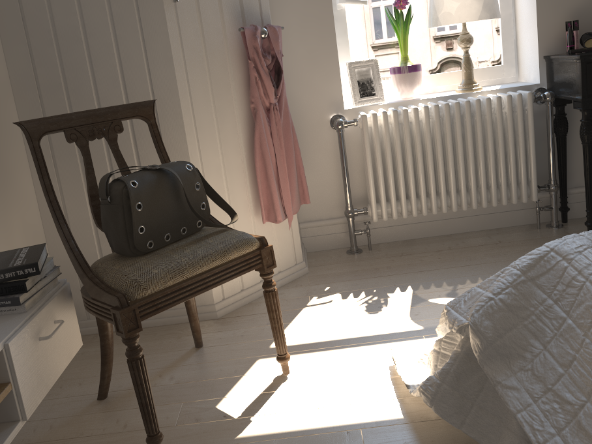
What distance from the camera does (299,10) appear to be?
2628mm

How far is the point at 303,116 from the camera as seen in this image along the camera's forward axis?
2764 millimetres

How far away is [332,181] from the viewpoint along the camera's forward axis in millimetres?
2856

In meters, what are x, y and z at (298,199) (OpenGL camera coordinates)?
(0.01, 0.10, -2.57)

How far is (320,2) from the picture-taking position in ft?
8.59

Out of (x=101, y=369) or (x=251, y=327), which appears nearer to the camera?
(x=101, y=369)

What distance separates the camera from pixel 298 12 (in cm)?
263

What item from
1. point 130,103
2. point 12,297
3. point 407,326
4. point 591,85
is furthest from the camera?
point 591,85

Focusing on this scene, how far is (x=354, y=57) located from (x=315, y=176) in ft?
2.18

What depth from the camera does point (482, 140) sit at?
8.67 ft

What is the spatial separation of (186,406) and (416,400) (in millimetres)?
671

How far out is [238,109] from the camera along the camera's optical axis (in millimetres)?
2300

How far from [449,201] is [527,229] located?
43 cm

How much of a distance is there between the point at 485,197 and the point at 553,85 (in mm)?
613

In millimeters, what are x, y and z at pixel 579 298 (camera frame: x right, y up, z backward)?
(550, -147, -1135)

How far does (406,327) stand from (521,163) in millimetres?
1118

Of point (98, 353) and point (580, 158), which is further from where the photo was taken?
point (580, 158)

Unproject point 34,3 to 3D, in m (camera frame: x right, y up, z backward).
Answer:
(-0.94, 0.78, -2.00)

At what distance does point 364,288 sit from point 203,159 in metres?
0.85

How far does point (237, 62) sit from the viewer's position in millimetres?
2272

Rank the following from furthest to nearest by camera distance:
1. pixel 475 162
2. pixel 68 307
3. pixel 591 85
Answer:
1. pixel 475 162
2. pixel 591 85
3. pixel 68 307

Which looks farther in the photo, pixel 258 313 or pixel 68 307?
pixel 258 313

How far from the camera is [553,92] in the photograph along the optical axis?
2.64 metres
